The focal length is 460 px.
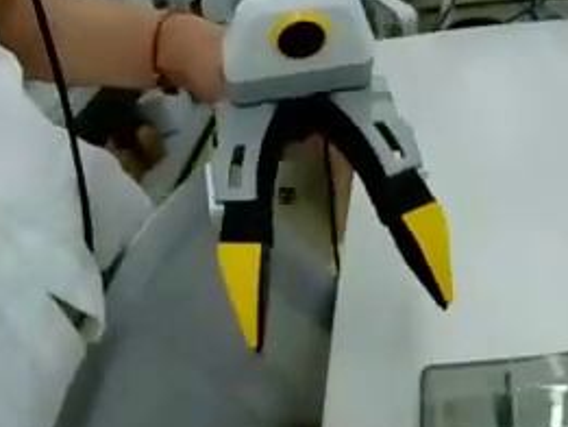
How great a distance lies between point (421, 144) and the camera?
0.508 metres

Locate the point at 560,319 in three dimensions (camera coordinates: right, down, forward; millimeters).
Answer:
(206, 80, 296)

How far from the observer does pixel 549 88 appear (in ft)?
1.654

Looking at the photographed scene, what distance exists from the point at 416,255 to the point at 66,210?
191 mm

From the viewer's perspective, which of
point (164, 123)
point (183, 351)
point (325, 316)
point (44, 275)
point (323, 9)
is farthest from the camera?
point (164, 123)

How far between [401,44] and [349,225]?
41.9cm

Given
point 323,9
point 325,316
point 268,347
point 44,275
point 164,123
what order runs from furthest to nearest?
1. point 164,123
2. point 325,316
3. point 268,347
4. point 44,275
5. point 323,9

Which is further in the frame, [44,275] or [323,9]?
[44,275]

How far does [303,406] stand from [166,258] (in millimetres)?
159

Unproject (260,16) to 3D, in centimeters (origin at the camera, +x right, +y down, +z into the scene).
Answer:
(-1.5, -8.8, 19.6)

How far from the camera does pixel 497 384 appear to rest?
0.270 m

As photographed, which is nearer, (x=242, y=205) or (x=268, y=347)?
(x=242, y=205)

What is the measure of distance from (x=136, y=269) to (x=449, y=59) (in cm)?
54.7

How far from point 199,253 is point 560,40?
2.030 feet

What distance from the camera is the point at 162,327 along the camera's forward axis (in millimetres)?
300

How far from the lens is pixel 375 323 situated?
1.194 feet

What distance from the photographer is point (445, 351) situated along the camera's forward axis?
1.050 ft

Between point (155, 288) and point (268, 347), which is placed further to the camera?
point (268, 347)

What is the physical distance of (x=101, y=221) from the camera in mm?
282

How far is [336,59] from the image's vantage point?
0.721 feet

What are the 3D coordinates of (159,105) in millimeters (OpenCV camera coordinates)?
(-609, -507, 2114)

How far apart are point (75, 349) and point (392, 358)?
23.0 cm

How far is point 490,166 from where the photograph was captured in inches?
17.40
